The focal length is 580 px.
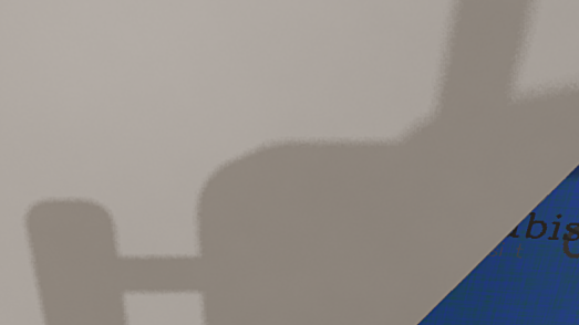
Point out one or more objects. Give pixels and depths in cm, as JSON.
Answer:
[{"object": "box", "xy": [247, 148], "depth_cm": 13.0}]

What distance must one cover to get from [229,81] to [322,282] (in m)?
0.055

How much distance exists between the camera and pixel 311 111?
127 millimetres

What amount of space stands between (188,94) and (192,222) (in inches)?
1.23

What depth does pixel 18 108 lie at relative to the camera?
0.125 m

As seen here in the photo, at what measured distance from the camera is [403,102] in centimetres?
12.7

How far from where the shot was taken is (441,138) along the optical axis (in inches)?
5.13

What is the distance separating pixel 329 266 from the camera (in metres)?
0.142

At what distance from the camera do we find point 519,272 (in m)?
0.252

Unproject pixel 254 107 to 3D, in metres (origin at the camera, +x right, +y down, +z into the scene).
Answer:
(-0.008, -0.012, 0.126)

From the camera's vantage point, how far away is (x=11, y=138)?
5.01 inches

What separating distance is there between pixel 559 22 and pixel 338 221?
0.064 metres

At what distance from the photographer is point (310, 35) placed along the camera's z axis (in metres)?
0.121

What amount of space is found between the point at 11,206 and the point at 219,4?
0.220ft

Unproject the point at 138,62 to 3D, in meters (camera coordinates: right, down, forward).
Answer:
(-0.032, -0.021, 0.122)
